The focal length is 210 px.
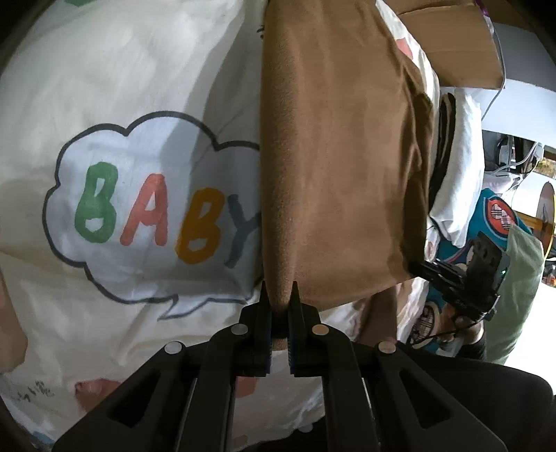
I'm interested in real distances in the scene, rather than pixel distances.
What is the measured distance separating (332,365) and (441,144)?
17.68 inches

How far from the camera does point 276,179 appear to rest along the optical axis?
0.11 m

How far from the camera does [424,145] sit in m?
0.23

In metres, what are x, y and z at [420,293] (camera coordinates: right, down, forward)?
(0.357, 0.147, 0.439)

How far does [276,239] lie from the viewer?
0.11 metres

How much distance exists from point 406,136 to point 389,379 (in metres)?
0.26

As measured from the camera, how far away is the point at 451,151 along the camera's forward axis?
0.29m

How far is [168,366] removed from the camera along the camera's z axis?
6.1 cm

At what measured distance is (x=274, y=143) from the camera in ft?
0.34

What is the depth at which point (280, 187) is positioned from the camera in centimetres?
10.7

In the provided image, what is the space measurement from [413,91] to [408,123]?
0.229 feet

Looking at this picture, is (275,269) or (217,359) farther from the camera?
(275,269)

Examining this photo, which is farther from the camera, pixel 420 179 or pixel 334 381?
pixel 420 179

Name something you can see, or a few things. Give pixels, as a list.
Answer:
- cream bedcover (122,70)

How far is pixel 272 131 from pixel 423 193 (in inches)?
9.71

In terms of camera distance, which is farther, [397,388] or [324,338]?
[324,338]

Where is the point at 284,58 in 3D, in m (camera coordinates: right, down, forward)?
(0.004, -0.098, 0.090)

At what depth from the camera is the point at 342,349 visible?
0.234 feet
